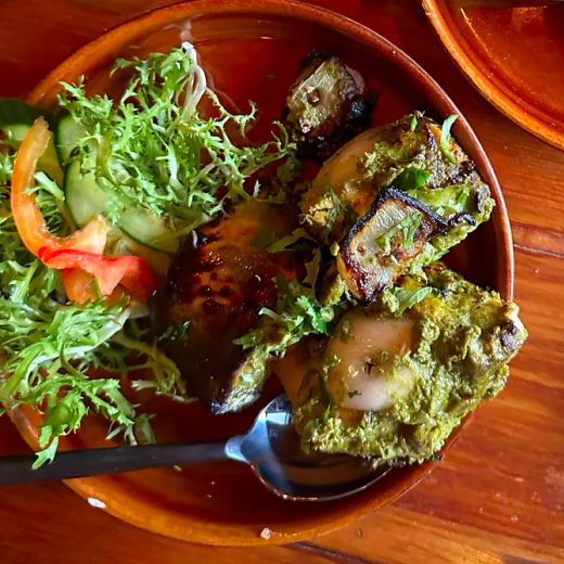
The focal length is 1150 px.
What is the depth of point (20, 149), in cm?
45.3
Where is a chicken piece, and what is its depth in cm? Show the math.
Pixel: (402, 368)
Opposite edges: (296, 426), (515, 307)
Size in the image = √((515 − 296)² + (426 − 307)²) = 249 px
True size ≈ 9.6 cm
Depth = focal length × true size / size in the image = 1150 × 9.6 / 249 = 44.3 cm
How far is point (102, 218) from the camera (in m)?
0.46
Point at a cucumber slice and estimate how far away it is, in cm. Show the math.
Pixel: (98, 197)
Opposite edges: (56, 144), (172, 252)
Size in the image = √((172 − 56)² + (252 − 144)²) = 158 px
True size ≈ 6.4 cm
Depth = focal length × true size / size in the image = 1150 × 6.4 / 158 = 46.6 cm
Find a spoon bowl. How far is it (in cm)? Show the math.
Pixel: (297, 463)
Opposite edges: (232, 437), (362, 489)
Size in the image = √((362 − 232)² + (489 − 437)²) = 140 px
True size ≈ 5.9 cm
Depth = focal length × true size / size in the image = 1150 × 5.9 / 140 = 48.5 cm
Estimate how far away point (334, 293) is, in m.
0.44
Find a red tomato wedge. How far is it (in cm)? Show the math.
Pixel: (74, 245)
Opposite edges: (13, 165), (139, 299)
Size in the image = √((139 − 13)² + (299 − 165)²) = 184 px
True size ≈ 7.3 cm
Depth = focal length × true size / size in the image = 1150 × 7.3 / 184 = 45.6 cm
